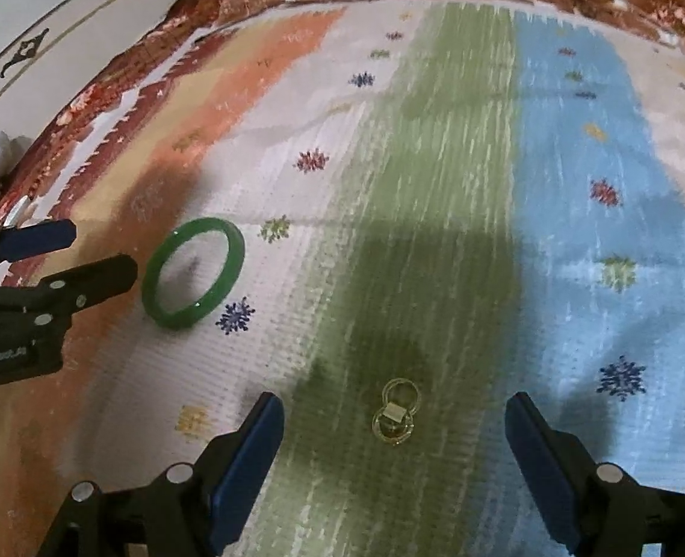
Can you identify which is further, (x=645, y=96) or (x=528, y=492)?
(x=645, y=96)

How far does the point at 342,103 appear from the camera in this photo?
0.904 feet

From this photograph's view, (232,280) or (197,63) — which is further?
(197,63)

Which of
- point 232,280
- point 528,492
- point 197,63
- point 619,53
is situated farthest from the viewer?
point 197,63

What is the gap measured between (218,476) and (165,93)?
0.49 m

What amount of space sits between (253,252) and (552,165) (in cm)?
18.9

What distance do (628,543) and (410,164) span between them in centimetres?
21.9

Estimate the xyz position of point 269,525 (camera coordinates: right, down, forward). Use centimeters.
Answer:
(-3.5, 10.3, 13.0)

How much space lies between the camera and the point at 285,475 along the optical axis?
140 mm

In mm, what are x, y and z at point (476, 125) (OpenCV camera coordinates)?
(89, -108, 230)

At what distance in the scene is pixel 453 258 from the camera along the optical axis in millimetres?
178

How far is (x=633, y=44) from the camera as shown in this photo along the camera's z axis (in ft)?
0.94

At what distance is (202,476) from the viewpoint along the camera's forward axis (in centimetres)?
7.3

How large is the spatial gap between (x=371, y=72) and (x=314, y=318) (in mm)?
242

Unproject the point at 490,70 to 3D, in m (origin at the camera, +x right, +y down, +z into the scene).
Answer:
(0.123, -0.188, 0.272)

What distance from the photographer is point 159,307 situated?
206 mm

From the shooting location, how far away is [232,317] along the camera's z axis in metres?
0.19

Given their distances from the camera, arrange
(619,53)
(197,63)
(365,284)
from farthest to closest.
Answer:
(197,63) > (619,53) > (365,284)

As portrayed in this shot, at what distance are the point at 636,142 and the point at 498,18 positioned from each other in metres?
0.26

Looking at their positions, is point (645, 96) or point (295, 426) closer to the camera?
point (295, 426)

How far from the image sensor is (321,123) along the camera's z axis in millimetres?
264

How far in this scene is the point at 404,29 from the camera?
1.137 ft

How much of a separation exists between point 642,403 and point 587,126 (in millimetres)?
201
